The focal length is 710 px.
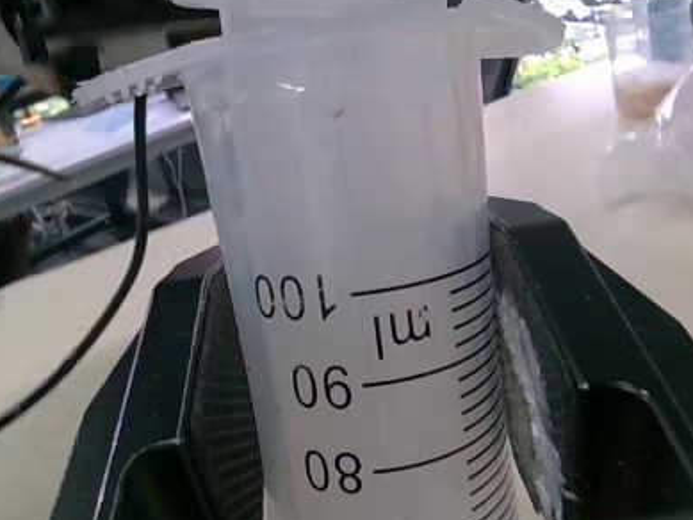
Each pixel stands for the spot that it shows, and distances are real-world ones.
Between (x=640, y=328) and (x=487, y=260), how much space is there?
0.02 metres

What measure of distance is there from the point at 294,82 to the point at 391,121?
0.035 ft

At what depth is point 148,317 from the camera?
0.256ft

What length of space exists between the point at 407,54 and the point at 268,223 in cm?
2.3

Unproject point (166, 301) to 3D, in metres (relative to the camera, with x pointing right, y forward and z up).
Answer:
(-0.021, 0.080, -0.005)

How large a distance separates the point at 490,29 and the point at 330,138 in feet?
0.07

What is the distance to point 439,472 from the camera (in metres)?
0.08

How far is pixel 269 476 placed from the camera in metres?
0.09

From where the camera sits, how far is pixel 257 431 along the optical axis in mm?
84

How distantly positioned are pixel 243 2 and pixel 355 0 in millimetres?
12

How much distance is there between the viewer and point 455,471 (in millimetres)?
83

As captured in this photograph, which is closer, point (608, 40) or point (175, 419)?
point (175, 419)

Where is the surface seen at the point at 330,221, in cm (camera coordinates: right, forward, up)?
(-0.2, 7.3, 0.4)

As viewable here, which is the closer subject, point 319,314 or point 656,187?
point 319,314

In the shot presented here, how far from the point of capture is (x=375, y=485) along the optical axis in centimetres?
8.1

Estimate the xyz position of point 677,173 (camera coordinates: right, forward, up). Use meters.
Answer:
(0.199, 0.435, 0.053)

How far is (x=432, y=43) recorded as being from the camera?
0.07 m

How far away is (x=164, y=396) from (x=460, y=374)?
0.107 ft

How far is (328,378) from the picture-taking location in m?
0.08

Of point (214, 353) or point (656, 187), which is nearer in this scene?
point (214, 353)

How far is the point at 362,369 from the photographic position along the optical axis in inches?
3.04
